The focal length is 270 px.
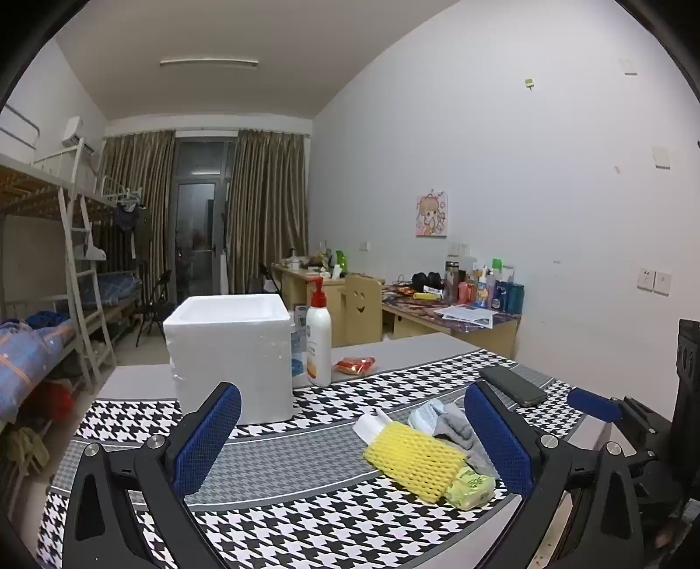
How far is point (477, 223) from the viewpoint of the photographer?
1.372 meters

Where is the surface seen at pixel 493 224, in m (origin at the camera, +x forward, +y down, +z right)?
(1.276, -0.436, 0.768)

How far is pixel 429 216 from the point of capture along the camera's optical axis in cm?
170.3

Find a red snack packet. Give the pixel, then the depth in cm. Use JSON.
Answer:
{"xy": [354, 364], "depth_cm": 53.6}

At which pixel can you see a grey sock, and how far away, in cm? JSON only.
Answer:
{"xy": [457, 430], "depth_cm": 32.1}

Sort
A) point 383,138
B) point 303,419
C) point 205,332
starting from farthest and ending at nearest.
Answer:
point 383,138, point 303,419, point 205,332

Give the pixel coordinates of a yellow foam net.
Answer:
(414, 461)

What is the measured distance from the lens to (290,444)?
31.7 centimetres

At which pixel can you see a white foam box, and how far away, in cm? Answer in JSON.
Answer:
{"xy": [230, 345], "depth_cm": 31.2}

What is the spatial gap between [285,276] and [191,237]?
66.47 inches

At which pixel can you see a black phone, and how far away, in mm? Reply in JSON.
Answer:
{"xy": [512, 385], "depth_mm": 446}

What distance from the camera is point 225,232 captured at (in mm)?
3506

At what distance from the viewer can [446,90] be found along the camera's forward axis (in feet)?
4.463

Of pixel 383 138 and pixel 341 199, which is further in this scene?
pixel 341 199

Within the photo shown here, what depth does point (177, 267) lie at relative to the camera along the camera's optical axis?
3.291m

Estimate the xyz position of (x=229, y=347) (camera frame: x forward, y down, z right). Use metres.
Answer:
(0.313, 0.054, -0.154)

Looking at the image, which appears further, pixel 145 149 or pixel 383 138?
pixel 145 149

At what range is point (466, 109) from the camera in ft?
4.166

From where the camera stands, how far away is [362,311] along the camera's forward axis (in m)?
1.402

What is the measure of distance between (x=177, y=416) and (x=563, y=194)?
5.018ft

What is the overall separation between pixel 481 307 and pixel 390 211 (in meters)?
1.200

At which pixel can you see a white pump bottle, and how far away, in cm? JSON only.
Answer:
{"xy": [319, 339], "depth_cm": 45.8}

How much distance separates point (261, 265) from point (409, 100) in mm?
2471
